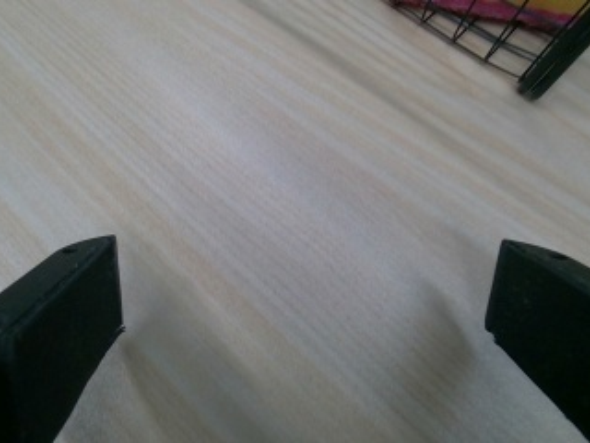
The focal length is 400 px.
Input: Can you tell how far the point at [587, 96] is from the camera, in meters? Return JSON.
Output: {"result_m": 0.145}
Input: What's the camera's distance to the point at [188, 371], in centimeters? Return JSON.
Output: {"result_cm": 9.9}
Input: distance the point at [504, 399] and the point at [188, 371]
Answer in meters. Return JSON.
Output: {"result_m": 0.079}
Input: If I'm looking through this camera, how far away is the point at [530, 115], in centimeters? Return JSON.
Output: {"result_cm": 14.0}
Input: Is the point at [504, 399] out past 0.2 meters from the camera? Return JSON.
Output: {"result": false}
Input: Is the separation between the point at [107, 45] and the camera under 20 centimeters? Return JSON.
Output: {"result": true}
